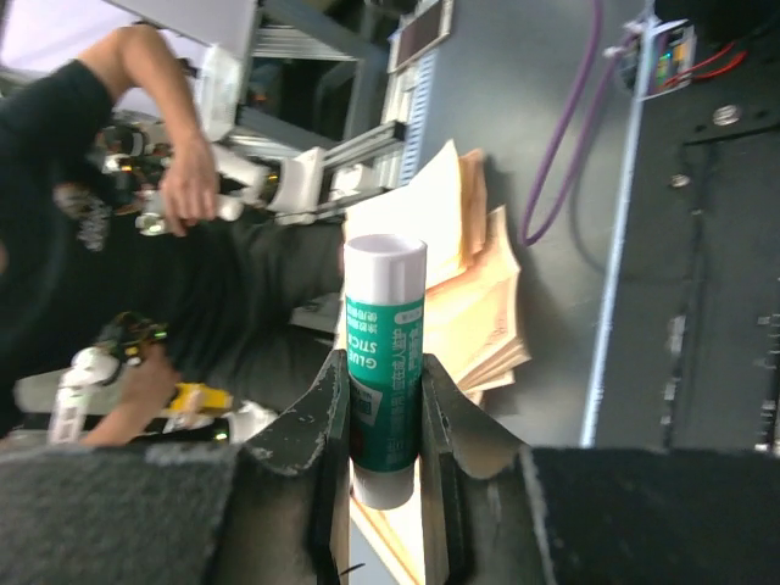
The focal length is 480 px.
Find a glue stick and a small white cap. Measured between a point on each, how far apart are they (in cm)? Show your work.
Glue stick: at (383, 265), depth ~ 10.4 cm
Small white cap: at (388, 490), depth ~ 12.2 cm
Gap across the image ~ 5.7 cm
Depth gap = 12.2 - 10.4 = 1.8 cm
Total distance = sqrt(gap across the image**2 + depth gap**2) = sqrt(5.7**2 + 1.8**2) = 6.0 cm
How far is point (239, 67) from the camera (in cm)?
198.6
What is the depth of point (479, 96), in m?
0.61
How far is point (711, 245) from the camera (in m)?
0.35
